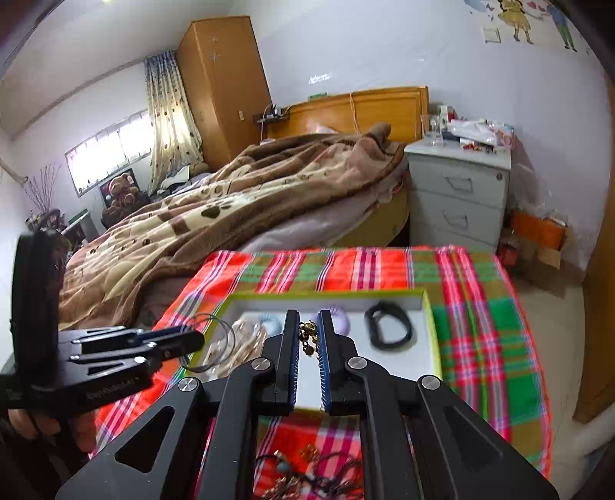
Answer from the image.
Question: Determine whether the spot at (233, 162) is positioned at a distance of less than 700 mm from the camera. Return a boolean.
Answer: False

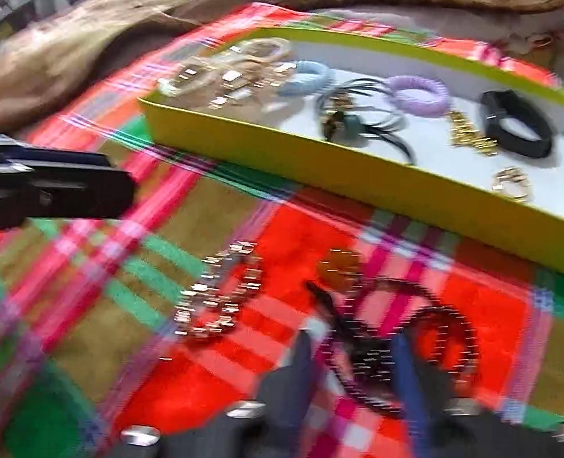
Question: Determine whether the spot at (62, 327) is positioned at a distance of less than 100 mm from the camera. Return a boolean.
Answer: False

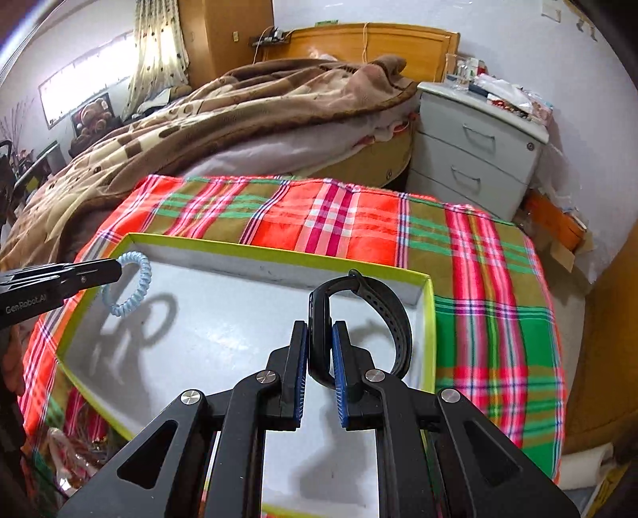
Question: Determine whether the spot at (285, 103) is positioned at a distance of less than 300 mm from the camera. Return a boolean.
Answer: False

